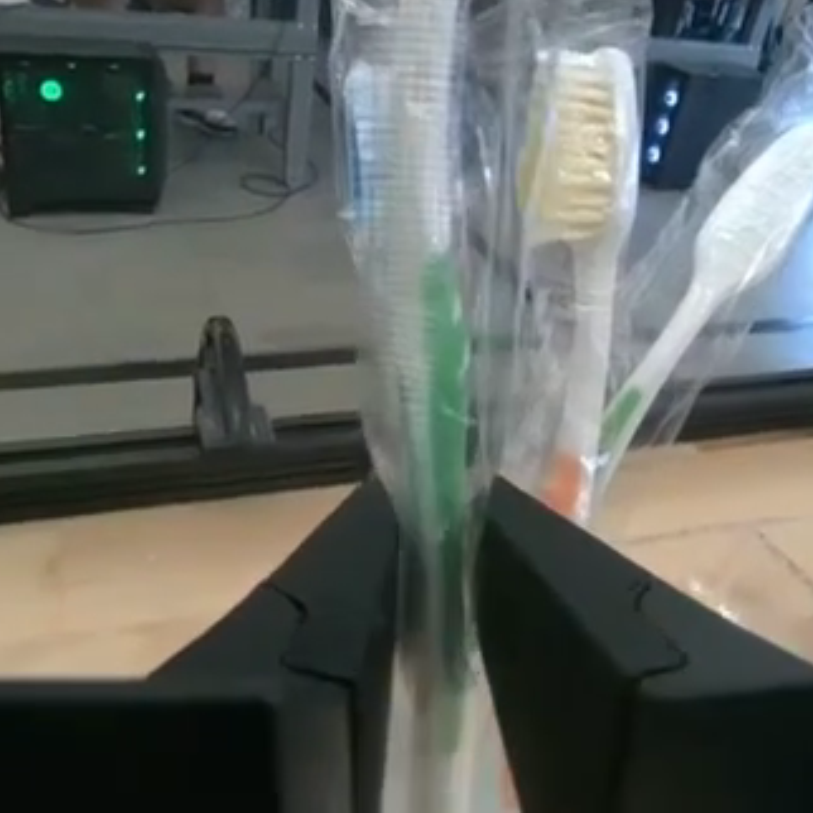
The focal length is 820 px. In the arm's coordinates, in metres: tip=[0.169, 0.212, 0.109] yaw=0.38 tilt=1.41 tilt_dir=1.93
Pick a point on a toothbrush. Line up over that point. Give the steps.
Toothbrush: at (758, 215)
Spot straight below the gripper: (439, 508)
Gap right in the image: about 0.051 m
Gap up in the image: about 0.045 m
Image right, in the arm's axes = (cos(yaw), sin(yaw)) = (cos(0.38), sin(0.38)) = (0.929, 0.371)
Image up, in the arm's axes = (-sin(yaw), cos(yaw)) = (-0.371, 0.929)
Move = gap right * image right + gap up * image up = 0.051 * (0.929, 0.371) + 0.045 * (-0.371, 0.929) = (0.031, 0.061) m
New position = tip + move = (0.169, 0.212) + (0.031, 0.061) = (0.200, 0.273) m
Length of the move = sqrt(0.031^2 + 0.061^2) = 0.068 m
Lined up to begin with (within 0.02 m)? 0.068 >= 0.02, so no
